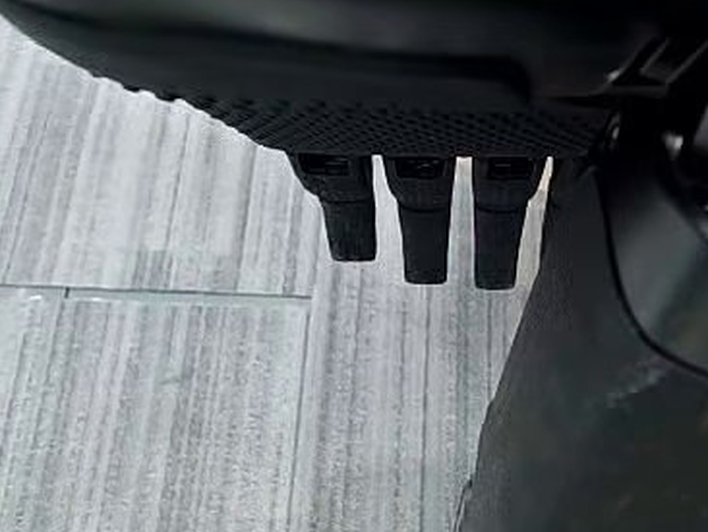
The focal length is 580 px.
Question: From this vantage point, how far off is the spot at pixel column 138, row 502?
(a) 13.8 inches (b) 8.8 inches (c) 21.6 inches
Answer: c

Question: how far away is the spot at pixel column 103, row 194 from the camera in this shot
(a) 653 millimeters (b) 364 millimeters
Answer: a

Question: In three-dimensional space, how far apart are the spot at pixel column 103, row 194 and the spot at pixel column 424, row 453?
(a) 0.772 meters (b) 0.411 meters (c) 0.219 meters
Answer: b

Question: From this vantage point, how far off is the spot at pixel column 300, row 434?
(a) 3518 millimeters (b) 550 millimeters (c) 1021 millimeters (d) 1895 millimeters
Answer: b

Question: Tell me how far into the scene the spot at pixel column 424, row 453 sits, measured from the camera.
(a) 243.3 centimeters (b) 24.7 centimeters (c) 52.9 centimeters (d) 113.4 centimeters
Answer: c

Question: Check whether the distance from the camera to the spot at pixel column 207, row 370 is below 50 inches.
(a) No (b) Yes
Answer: b

